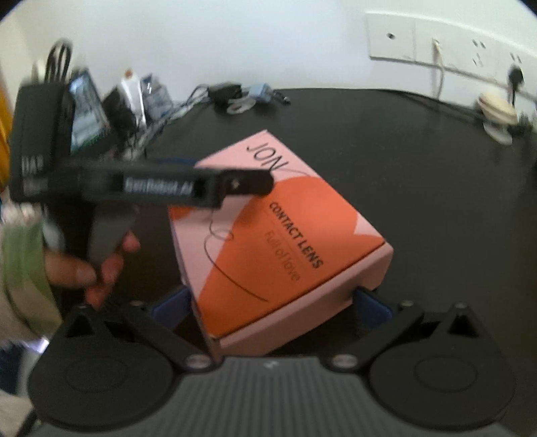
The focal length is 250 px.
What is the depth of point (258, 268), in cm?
13.0
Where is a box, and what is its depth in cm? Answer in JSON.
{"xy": [269, 267], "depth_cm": 12.9}
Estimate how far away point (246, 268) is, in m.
0.13
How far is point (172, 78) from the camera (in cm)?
56.3
